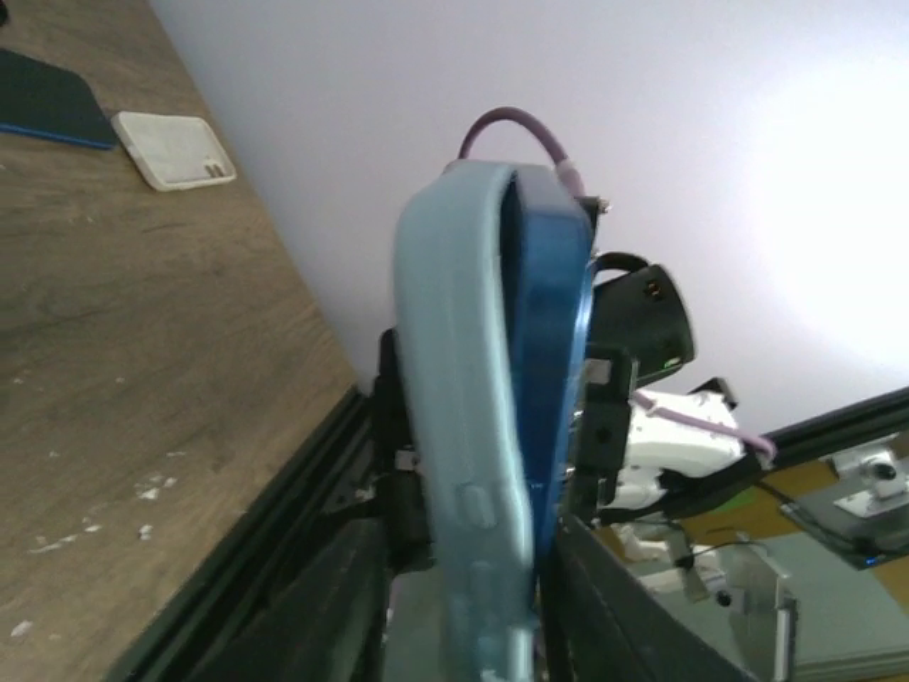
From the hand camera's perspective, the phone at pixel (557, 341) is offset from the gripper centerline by 0.044 m up.
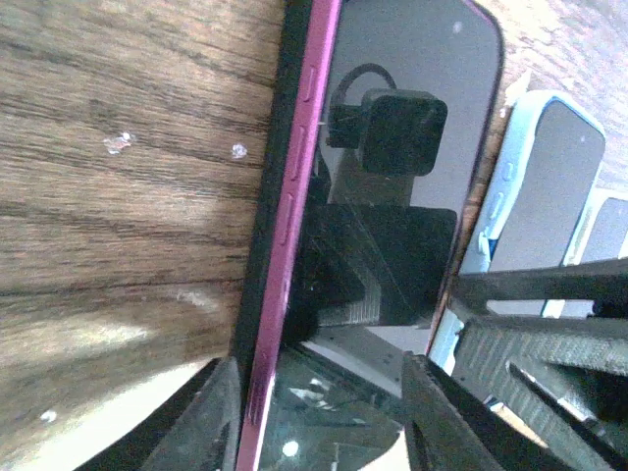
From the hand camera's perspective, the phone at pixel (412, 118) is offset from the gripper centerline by 0.058 m up.
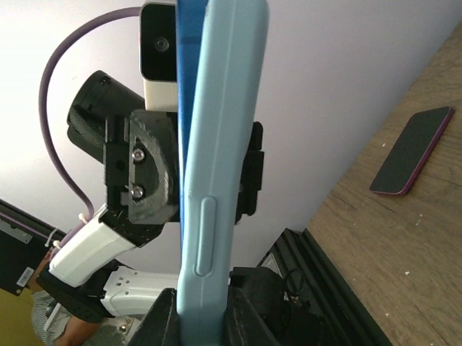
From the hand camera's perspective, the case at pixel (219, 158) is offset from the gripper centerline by 0.050 m up.
